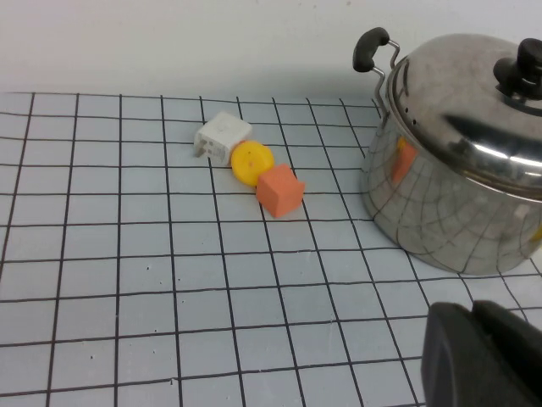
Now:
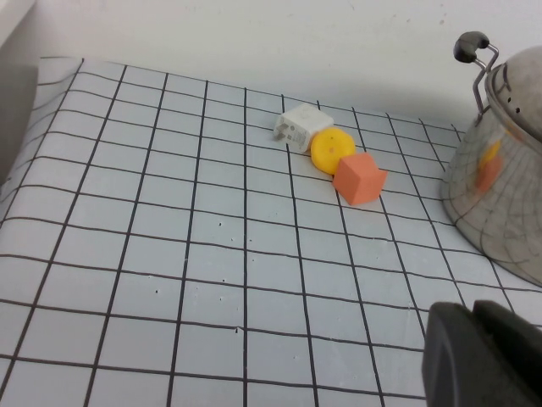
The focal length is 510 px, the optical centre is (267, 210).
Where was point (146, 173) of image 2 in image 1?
[68, 223]
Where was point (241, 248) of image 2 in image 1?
[170, 290]
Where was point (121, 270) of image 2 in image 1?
[55, 340]
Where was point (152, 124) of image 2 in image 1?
[68, 162]
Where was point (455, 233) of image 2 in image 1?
[374, 229]
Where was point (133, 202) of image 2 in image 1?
[58, 260]
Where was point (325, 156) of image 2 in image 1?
[245, 171]
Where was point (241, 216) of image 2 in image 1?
[168, 254]
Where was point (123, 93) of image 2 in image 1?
[34, 130]
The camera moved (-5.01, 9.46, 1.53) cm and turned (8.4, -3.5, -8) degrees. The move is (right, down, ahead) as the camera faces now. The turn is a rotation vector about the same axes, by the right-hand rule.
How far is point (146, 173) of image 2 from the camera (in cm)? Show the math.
Match in image 1: (68, 223)
Lens distortion: small
Without the rotation = (68, 223) rotated by (-8.4, 3.5, 8) degrees = (96, 272)
Shift in y = 272 - 173 = 99 px
Pixels from centre = 272 - 210 = 62 px
Depth = (focal length × move down - pixels from centre × move ahead) / shift = (510 × 9.46 - 62 × 1.53) / 99 = (4824.6 - 94.86) / 99 = 4729.74 / 99 = 47.8 cm
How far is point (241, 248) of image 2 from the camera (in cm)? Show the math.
Match in image 1: (170, 290)
Lens distortion: small
Without the rotation = (170, 290) rotated by (-8.4, 3.5, 8) degrees = (184, 355)
Shift in y = 355 - 248 = 107 px
Pixels from centre = 355 - 210 = 145 px
Depth = (focal length × move down - pixels from centre × move ahead) / shift = (510 × 9.46 - 145 × 1.53) / 107 = (4824.6 - 221.85) / 107 = 4602.75 / 107 = 43.0 cm
